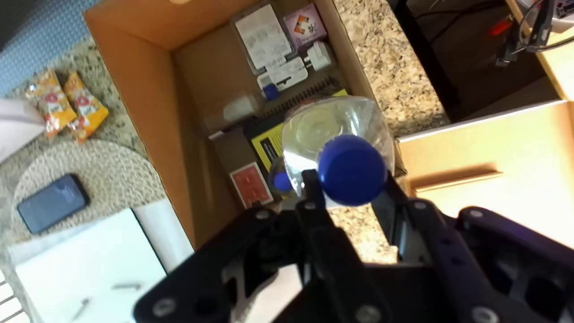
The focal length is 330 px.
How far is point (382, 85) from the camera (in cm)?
65.5
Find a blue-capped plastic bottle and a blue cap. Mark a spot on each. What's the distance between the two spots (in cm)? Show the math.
Blue-capped plastic bottle: at (359, 144), depth: about 15.2 cm
Blue cap: at (351, 168), depth: about 15.0 cm
Offset across the image: about 1.2 cm
Depth offset = 15.2 - 15.0 = 0.2 cm
Total distance = sqrt(offset across the image^2 + depth offset^2) = sqrt(1.2^2 + 0.2^2) = 1.2 cm
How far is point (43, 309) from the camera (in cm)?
67.6
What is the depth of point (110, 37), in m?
0.49
